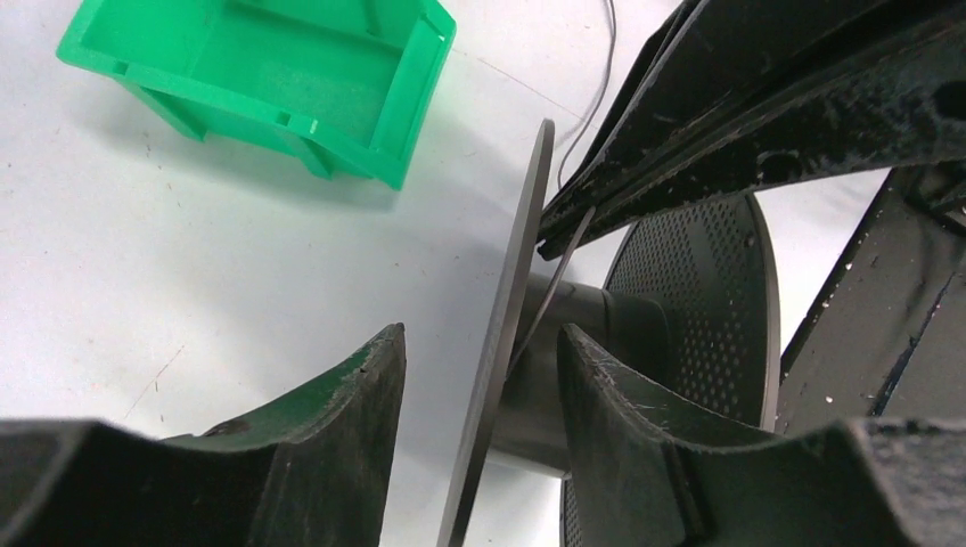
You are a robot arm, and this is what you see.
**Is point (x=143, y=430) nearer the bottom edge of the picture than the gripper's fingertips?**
Yes.

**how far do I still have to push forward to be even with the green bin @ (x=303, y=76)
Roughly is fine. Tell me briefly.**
Around 24 cm forward.

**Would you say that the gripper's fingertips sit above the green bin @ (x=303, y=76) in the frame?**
No.

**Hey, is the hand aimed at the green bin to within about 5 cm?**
No

